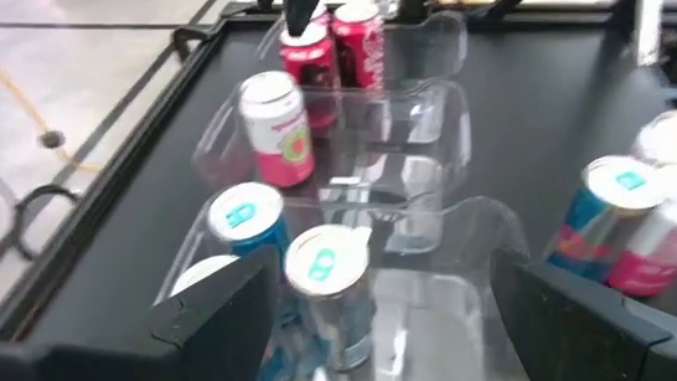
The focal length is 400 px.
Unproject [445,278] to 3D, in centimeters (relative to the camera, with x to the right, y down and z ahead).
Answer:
(10.5, 8.6, 38.6)

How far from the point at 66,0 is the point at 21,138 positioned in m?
1.85

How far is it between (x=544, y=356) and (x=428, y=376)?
276mm

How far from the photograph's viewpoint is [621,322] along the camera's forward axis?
63 millimetres

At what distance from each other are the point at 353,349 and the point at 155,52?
8.883 ft

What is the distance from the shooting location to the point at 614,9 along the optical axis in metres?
0.68

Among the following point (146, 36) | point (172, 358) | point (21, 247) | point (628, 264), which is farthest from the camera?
point (146, 36)

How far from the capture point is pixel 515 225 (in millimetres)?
298

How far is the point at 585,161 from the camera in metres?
0.47

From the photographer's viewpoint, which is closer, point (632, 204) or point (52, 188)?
point (632, 204)

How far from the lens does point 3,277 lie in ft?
4.80

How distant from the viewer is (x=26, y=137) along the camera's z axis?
2.07 meters

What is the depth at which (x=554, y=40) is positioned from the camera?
0.67m

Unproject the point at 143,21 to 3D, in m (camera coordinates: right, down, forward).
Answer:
(-1.372, -1.186, 2.882)

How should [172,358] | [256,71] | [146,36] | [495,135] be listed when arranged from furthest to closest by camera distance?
[146,36] → [256,71] → [495,135] → [172,358]

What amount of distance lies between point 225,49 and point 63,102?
199.1cm

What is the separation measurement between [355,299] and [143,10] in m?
3.42

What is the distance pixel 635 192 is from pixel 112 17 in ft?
11.53

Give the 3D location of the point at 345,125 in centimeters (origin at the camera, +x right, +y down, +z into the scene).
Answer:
(0.9, -8.2, 51.7)

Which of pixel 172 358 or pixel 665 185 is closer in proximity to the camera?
pixel 172 358

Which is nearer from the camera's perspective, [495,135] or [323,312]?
[323,312]

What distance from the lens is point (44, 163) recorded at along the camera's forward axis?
1.91m

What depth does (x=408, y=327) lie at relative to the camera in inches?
14.11
